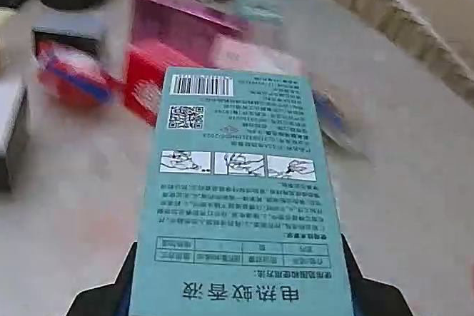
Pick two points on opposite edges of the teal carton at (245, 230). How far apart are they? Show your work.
Real size ≈ 4.5 cm
Opposite edges: (141, 223), (340, 238)
Apparent size = √((340 − 141)² + (238 − 223)²) = 200 px
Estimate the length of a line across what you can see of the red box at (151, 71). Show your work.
Real size ≈ 6.0 cm
Opposite edges: (125, 105), (171, 47)
Apparent size = √((171 − 125)² + (105 − 47)²) = 74 px
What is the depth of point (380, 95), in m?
0.46
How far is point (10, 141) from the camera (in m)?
0.24
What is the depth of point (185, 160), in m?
0.11
